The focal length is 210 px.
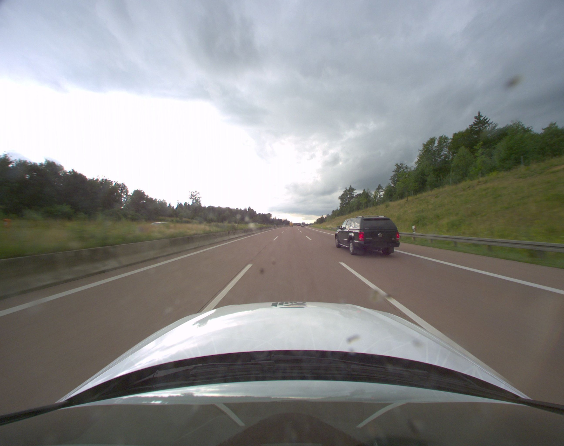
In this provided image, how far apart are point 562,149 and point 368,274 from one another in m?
44.9

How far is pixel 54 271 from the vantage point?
5594 mm

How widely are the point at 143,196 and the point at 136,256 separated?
6293 cm

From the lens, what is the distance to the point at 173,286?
17.1 feet

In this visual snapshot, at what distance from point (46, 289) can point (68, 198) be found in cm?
5705

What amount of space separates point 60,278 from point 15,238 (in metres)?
2.10

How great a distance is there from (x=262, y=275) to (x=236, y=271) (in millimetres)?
1096

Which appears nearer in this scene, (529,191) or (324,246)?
(324,246)

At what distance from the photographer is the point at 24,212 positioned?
30106 mm

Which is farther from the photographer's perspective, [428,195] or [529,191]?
[428,195]

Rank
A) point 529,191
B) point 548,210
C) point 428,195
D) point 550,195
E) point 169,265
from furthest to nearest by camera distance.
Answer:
point 428,195
point 529,191
point 550,195
point 548,210
point 169,265

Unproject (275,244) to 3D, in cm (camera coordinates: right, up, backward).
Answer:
(-76, -165, -1575)

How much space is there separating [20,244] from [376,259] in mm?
11344

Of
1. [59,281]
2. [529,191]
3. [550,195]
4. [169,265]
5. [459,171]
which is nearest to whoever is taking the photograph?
[59,281]

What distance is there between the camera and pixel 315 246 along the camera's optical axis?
46.1ft

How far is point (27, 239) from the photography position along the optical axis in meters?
6.03

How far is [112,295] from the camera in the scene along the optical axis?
460cm

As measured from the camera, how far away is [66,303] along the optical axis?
4.17 metres

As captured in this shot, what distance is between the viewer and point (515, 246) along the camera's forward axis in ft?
28.5

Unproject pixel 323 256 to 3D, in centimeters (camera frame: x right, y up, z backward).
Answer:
(174, -156, -971)

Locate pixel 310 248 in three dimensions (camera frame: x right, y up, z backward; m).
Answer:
(1.53, -1.60, -12.95)

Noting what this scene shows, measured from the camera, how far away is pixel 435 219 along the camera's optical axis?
22374mm
